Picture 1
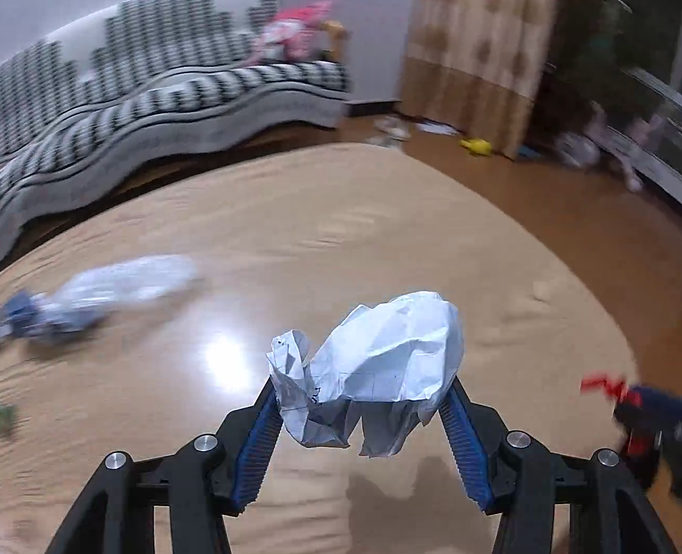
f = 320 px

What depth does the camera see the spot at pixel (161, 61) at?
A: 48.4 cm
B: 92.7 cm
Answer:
B
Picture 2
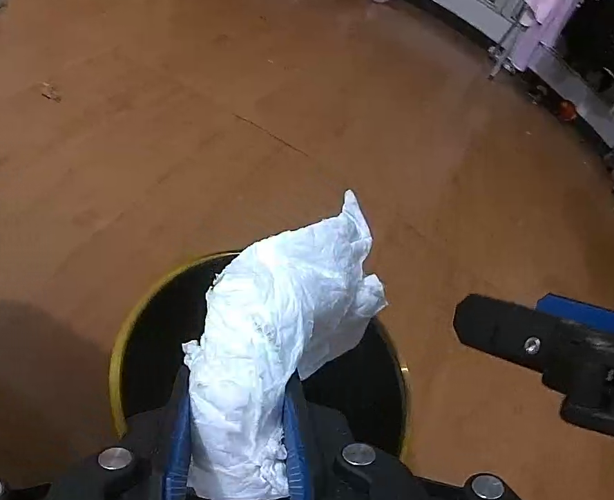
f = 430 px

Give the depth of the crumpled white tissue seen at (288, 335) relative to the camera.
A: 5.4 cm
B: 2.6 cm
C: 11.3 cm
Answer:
C
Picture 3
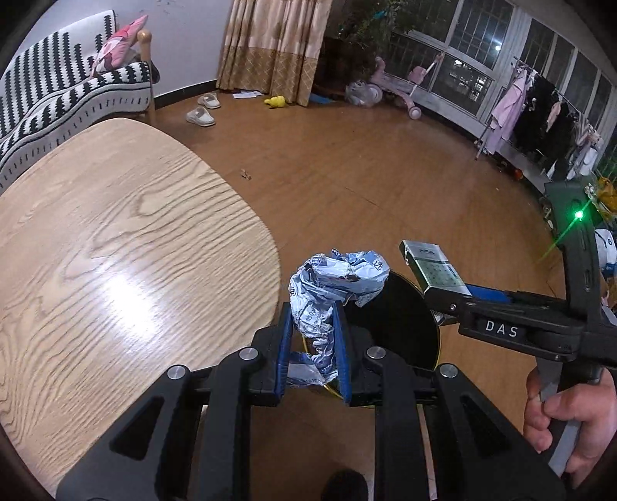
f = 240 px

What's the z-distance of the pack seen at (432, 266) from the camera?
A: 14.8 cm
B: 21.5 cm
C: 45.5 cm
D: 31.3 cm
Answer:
B
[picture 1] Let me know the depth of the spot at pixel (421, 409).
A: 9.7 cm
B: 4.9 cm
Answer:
A
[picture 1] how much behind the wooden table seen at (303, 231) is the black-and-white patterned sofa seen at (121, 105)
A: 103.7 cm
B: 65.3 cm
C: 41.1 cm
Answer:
C
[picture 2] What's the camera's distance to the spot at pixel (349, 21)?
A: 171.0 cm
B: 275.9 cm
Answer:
A
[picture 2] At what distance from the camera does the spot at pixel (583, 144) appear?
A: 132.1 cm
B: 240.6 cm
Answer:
B
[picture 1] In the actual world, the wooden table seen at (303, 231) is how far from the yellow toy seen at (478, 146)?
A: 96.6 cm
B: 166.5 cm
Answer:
B
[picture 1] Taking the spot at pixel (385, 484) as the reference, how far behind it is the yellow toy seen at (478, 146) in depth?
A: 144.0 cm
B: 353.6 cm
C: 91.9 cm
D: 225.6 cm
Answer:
A
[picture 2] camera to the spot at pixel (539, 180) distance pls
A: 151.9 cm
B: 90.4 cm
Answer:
A
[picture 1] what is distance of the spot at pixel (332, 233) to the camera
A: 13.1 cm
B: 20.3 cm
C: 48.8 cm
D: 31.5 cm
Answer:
D
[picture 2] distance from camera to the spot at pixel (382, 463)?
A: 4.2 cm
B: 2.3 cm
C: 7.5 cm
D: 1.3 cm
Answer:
C
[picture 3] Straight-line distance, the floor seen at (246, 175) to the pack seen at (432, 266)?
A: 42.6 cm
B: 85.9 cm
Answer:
B
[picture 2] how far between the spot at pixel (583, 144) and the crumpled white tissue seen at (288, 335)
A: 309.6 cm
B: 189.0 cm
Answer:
A
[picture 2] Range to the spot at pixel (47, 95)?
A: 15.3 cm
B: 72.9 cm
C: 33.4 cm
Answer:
B
